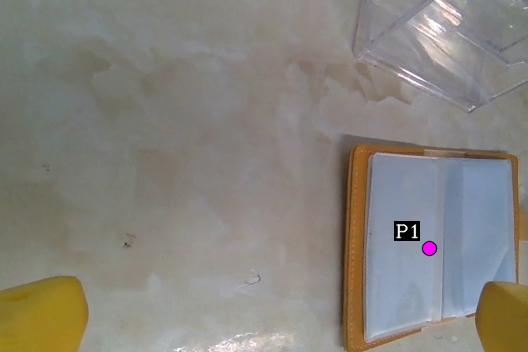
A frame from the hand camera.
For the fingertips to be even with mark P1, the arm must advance 107 mm.
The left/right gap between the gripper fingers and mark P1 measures 84 mm to the right.
